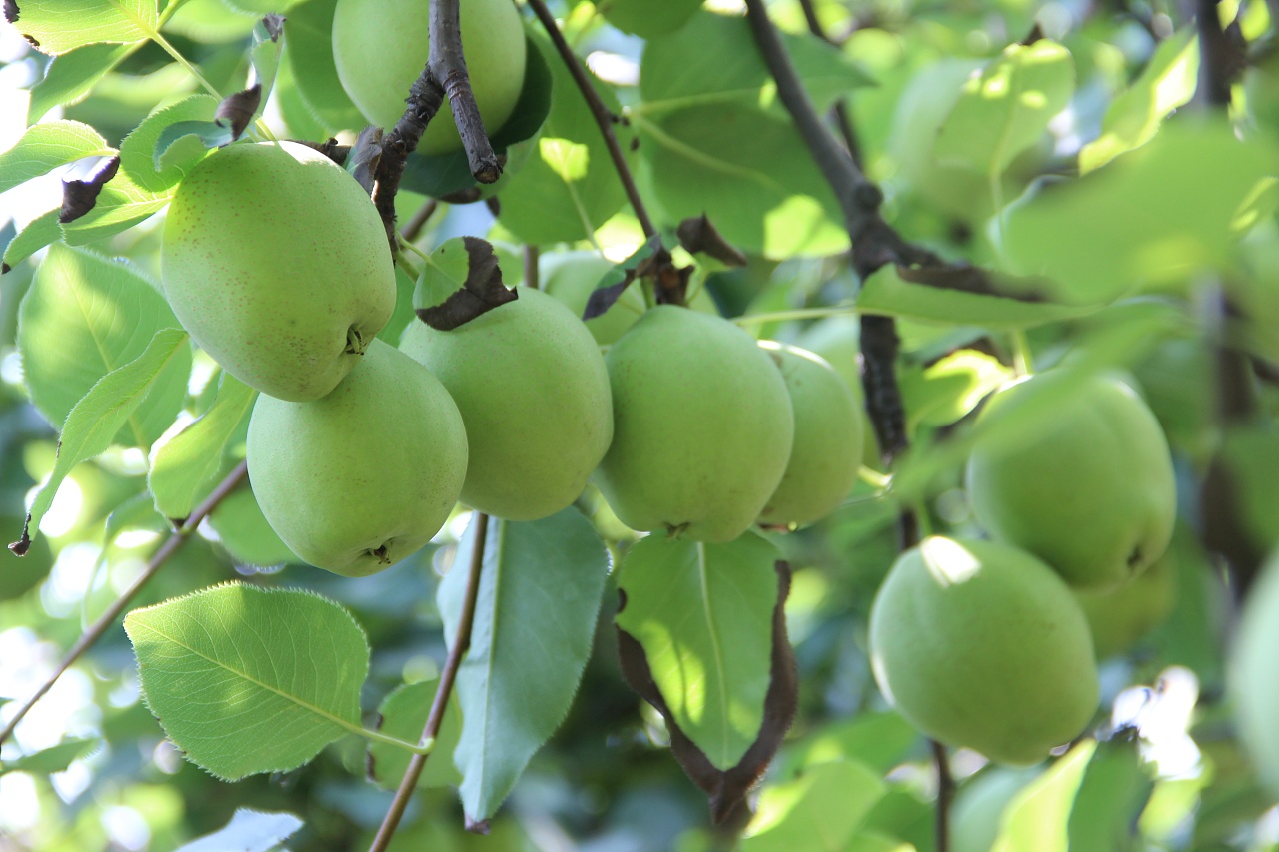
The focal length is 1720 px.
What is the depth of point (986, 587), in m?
0.515
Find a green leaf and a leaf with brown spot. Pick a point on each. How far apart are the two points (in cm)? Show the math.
Green leaf: pixel (521, 643), depth ≈ 51.9 cm
Leaf with brown spot: pixel (471, 291), depth ≈ 43.1 cm
Gap across the image ≈ 10.0 cm
Depth gap = 51.9 − 43.1 = 8.8 cm
Straight-line distance = √(gap across the image² + depth gap²) = √(10.0² + 8.8²) = 13.3 cm
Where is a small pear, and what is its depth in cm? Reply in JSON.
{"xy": [278, 268], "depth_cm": 38.5}
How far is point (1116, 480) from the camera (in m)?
0.519
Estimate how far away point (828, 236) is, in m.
0.602
